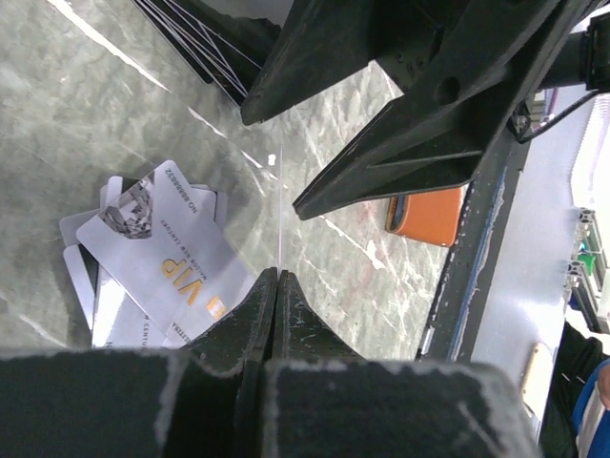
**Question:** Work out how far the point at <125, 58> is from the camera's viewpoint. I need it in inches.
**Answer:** 7.3 in

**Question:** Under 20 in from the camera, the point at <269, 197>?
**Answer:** yes

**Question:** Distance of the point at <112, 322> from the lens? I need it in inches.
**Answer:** 6.9 in

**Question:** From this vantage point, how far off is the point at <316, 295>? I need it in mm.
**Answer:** 295 mm

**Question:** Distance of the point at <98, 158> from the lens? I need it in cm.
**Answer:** 18.2 cm

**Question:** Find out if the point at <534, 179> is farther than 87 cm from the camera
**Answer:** no

